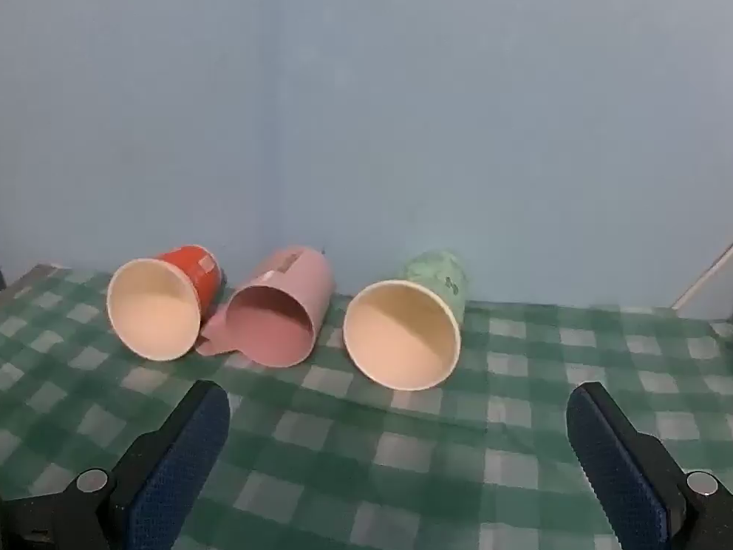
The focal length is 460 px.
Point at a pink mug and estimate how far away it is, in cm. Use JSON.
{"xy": [271, 321], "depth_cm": 36.9}
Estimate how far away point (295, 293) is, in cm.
32.6
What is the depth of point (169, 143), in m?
0.410
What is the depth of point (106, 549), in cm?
4.8
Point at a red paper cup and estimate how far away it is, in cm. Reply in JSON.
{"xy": [157, 301], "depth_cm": 36.0}
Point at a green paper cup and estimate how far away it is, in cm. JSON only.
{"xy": [403, 327], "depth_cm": 37.7}
